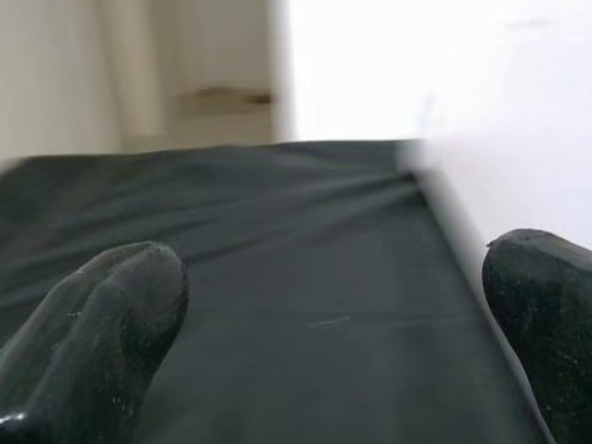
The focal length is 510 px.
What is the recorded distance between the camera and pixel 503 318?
0.094m

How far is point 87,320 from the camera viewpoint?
6.6 centimetres

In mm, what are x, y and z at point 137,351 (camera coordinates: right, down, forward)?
(-24, 19, 76)

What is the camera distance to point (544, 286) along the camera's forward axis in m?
0.080

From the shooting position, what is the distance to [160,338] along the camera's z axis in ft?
0.282

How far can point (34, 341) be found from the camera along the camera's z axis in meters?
0.062

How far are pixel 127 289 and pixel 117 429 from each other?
0.063 ft

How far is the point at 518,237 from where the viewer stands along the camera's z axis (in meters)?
0.095

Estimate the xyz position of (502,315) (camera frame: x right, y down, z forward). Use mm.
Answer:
(38, 17, 94)

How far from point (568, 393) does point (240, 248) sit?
0.270m

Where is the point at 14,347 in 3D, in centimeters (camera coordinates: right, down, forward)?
(-3.5, 1.5, 6.2)

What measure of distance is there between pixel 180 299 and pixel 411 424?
13.2 cm

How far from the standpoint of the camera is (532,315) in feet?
0.271

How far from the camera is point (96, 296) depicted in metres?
0.070

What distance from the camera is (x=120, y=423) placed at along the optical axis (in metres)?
0.070

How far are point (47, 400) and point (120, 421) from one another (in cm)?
1.6
